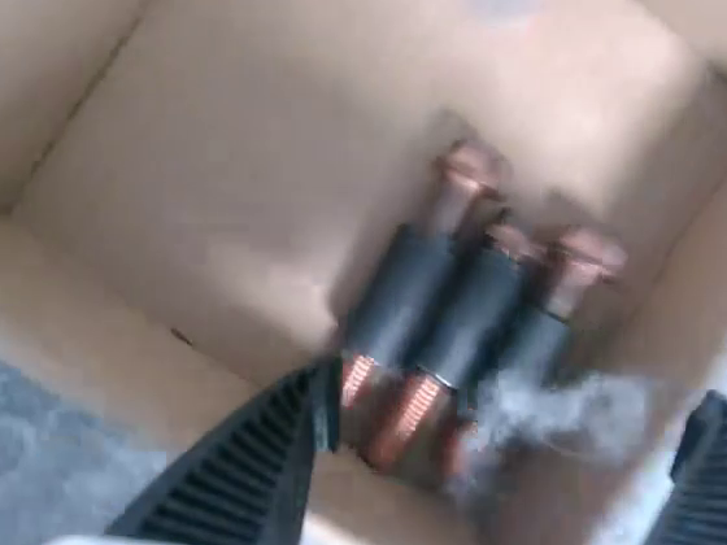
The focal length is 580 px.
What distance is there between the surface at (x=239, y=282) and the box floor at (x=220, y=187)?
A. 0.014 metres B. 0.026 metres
B

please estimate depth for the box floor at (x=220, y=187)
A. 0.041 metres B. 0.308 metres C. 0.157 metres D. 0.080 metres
C

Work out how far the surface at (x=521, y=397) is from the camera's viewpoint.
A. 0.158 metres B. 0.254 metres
A

